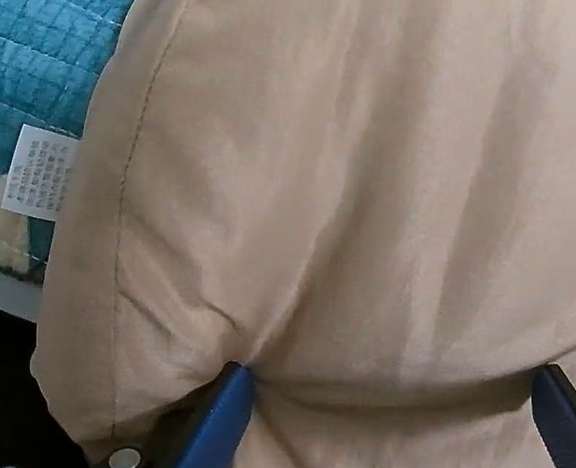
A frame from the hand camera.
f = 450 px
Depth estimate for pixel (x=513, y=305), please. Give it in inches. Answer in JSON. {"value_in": 3.9}
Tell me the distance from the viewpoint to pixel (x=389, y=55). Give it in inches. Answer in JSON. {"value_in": 3.7}
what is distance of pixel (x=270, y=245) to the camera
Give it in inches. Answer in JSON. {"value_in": 3.8}
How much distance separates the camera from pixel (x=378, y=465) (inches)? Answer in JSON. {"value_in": 4.2}
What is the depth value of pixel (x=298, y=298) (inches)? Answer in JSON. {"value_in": 4.0}
